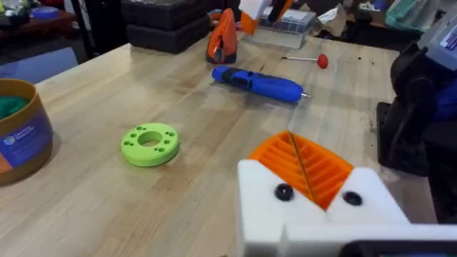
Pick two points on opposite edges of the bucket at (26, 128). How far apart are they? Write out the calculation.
Real size ≈ 13.8 cm
Opposite edges: (26, 82), (26, 176)
Size in pixels = 176 - 82 = 94 px
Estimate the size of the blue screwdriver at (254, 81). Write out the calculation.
Real size ≈ 22.1 cm
Opposite edges: (213, 70), (309, 96)
Size in pixels = √((309 - 213)² + (96 - 70)²) = 99 px
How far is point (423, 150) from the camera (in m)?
0.42
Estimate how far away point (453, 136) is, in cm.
44.2
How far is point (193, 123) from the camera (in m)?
0.48
